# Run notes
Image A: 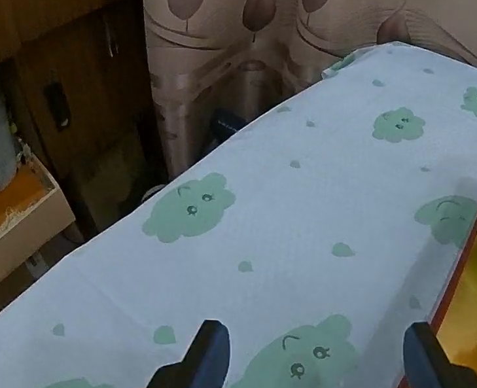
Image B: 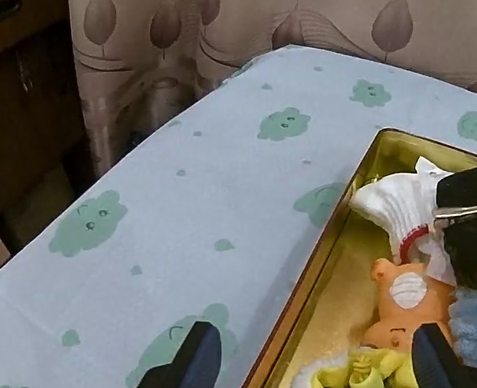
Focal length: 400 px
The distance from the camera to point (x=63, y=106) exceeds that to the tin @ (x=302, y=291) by 0.579 m.
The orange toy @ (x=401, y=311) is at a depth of 0.173 m.
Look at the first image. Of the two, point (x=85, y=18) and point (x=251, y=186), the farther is point (x=85, y=18).
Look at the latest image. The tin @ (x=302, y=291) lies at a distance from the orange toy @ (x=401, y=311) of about 0.049 m.
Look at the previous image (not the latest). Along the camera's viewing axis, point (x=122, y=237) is 0.249 m out.
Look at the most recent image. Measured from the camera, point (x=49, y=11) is 0.621 m away.
